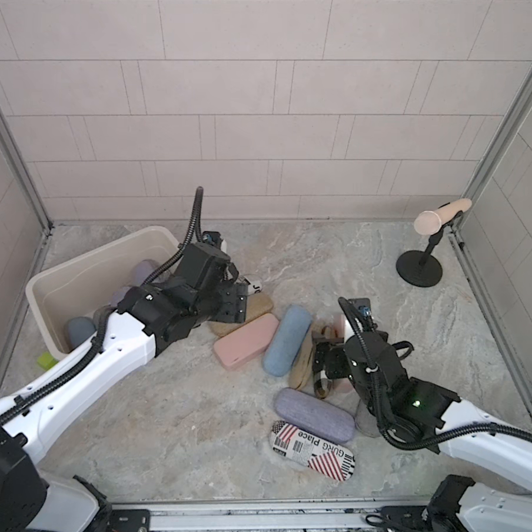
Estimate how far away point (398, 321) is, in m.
1.020
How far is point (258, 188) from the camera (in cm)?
118.5
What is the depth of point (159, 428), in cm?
86.1
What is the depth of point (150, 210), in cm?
123.5
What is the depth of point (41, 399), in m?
0.437
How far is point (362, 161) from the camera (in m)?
1.121
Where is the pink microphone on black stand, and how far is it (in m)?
(423, 269), 1.102 m
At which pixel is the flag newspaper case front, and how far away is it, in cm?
(331, 460), 79.2 cm
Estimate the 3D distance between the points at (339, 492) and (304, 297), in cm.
43.1
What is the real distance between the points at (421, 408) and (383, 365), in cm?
7.7
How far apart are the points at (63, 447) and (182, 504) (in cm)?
25.1
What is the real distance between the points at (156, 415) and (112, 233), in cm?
52.9
